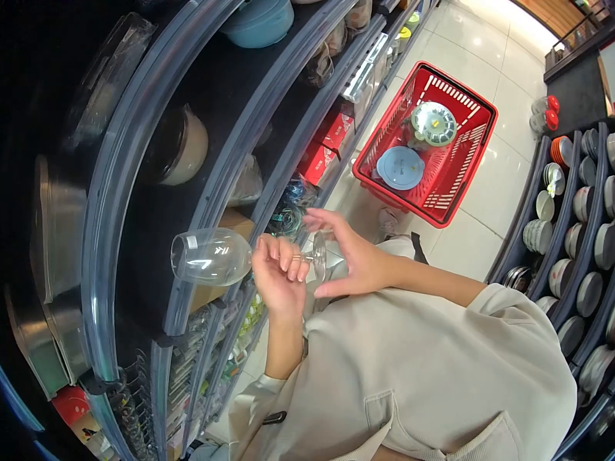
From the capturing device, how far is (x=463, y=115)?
630mm

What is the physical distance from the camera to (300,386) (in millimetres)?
238

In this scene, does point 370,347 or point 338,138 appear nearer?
point 370,347

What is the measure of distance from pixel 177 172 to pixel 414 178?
70.0 centimetres

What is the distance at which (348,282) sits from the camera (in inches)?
11.75

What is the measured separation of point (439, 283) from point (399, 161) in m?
0.530

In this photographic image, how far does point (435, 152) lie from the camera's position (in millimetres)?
815

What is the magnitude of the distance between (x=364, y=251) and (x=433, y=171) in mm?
679

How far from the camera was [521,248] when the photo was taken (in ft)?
3.039

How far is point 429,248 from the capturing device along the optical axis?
48.55 inches

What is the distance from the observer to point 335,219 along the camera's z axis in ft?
0.984

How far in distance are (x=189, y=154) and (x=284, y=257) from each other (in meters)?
0.243

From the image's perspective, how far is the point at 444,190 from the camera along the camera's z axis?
0.659m

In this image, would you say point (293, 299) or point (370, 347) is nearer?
point (370, 347)

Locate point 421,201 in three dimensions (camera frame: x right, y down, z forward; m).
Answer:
(0.420, -0.110, 0.800)

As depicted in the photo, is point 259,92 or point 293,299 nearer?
point 293,299

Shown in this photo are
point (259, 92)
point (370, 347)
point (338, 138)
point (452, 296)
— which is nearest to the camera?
point (370, 347)

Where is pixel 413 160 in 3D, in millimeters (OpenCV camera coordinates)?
(352, -237, 715)

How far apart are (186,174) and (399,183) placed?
63.6cm

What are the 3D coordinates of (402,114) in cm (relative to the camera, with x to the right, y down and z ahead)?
(34.5, -43.3, 75.1)

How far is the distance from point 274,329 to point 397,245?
31.6cm

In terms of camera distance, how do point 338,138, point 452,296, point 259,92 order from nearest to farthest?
point 452,296
point 259,92
point 338,138

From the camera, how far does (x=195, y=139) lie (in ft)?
1.174
